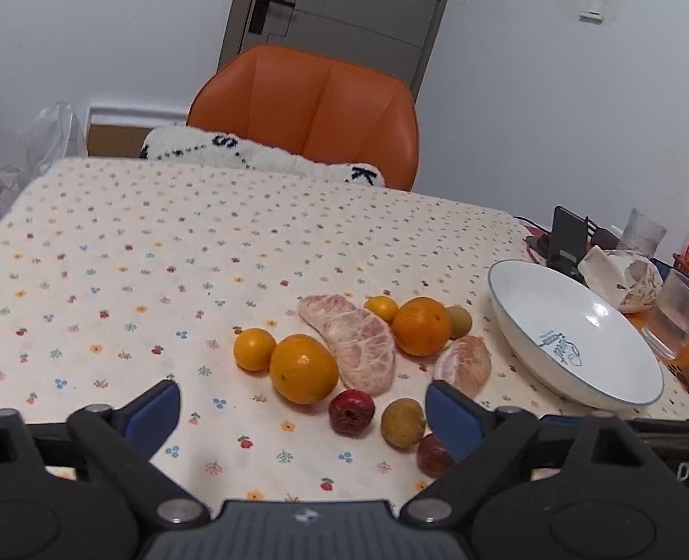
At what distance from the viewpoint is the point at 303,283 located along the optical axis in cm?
34.0

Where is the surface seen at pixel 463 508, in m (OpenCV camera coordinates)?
(0.020, 0.038, 0.062)

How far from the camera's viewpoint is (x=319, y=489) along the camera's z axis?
19.0cm

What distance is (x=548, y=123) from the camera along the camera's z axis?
1163mm

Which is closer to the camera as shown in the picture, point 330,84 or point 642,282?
point 642,282

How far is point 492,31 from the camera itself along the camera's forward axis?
1.35m

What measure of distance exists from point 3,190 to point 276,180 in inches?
52.15

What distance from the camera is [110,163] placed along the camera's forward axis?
1.442ft

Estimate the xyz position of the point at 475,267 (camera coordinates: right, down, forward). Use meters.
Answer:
(0.151, -0.015, 0.475)

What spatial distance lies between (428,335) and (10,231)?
0.34 m

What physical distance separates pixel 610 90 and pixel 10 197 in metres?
1.97

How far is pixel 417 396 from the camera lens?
0.27m

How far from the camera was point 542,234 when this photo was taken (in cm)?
63.7

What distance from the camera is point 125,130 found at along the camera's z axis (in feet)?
4.56

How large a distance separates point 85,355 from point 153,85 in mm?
1567

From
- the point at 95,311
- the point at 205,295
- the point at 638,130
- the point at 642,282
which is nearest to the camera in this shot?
the point at 95,311

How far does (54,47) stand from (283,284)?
1601 mm

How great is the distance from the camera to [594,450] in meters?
0.07

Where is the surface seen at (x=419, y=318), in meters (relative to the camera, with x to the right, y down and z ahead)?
(0.051, 0.026, 0.288)

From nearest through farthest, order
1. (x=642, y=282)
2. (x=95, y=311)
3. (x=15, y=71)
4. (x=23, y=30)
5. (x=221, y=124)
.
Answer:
(x=95, y=311), (x=642, y=282), (x=221, y=124), (x=23, y=30), (x=15, y=71)

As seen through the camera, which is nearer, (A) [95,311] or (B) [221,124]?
(A) [95,311]

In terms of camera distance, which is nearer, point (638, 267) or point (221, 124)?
point (638, 267)

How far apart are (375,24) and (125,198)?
5.223 ft
